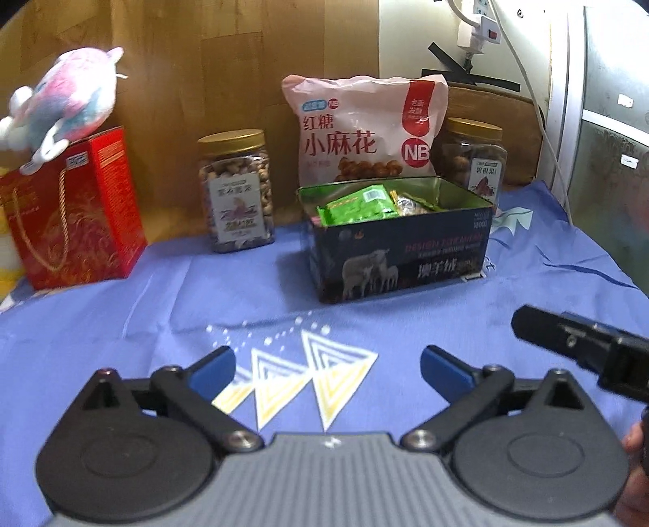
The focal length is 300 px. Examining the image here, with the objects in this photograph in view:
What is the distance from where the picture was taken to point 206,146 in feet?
1.067

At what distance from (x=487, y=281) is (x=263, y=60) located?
0.410 metres

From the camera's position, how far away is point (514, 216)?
442 mm

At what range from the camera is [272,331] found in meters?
0.260

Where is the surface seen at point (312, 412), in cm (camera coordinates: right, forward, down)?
(-1.4, 19.7, 9.5)

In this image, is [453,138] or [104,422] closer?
[104,422]

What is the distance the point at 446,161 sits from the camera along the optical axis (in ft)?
1.358

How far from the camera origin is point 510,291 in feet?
0.920

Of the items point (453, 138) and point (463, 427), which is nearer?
point (463, 427)

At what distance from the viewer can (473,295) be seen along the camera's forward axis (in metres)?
0.283

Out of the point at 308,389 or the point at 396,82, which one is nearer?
the point at 308,389

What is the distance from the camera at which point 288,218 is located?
0.465 metres

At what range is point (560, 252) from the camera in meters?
0.363

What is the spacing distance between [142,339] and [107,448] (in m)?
0.238

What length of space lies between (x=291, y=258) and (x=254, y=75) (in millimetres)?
272

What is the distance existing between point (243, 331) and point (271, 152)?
286 mm

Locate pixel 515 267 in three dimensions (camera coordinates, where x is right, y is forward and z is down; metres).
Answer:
(0.234, 0.334, -0.014)
